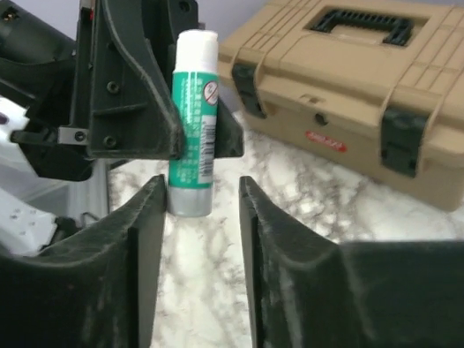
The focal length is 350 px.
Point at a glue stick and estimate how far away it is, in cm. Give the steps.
Pixel: (194, 87)
Edges: (189, 217), (197, 30)
Span in pixels = sqrt((197 - 189)^2 + (217 - 30)^2) = 187 px
True span ≈ 7.7 cm
Distance = focal length * true span / span in pixels = 350 * 7.7 / 187 = 14.4 cm
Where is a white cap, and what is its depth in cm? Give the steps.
Pixel: (198, 45)
Edges: (176, 50), (218, 51)
Span in pixels = sqrt((218 - 176)^2 + (51 - 50)^2) = 42 px
True span ≈ 1.8 cm
Distance = focal length * true span / span in pixels = 350 * 1.8 / 42 = 15.0 cm
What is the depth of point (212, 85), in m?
0.14
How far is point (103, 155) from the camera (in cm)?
18.0
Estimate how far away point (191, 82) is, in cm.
13.9
